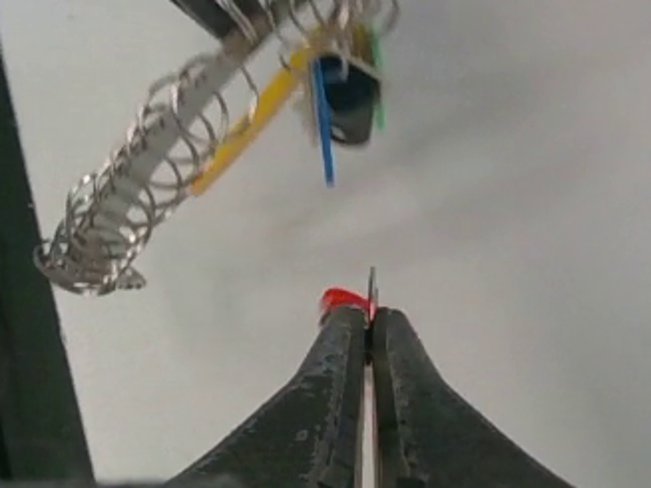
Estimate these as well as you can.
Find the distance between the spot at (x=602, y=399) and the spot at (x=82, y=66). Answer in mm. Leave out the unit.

255

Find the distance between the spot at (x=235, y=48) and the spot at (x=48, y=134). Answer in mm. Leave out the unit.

175

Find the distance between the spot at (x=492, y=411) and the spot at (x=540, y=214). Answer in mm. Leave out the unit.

84

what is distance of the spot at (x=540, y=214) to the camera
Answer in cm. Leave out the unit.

35.4

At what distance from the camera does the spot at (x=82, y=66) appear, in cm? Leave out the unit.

36.8

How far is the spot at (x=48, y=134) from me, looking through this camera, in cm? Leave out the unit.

35.9

